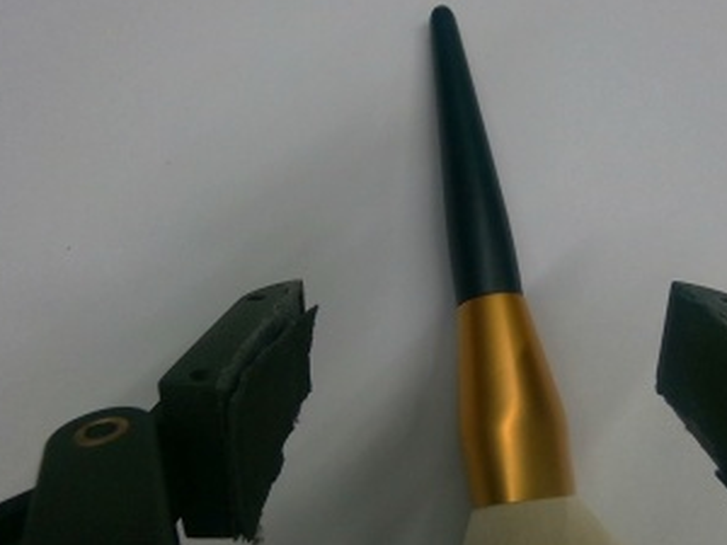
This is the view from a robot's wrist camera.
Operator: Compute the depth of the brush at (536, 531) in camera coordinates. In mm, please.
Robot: I'd say 106 millimetres.
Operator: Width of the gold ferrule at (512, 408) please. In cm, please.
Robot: My estimate is 2.2 centimetres.
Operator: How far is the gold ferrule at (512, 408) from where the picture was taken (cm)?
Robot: The gold ferrule at (512, 408) sits about 11.7 centimetres away.
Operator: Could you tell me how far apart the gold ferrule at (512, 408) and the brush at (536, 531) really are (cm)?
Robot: It comes to 2.5 centimetres.
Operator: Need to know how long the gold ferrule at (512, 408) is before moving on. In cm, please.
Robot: Approximately 4.7 centimetres.
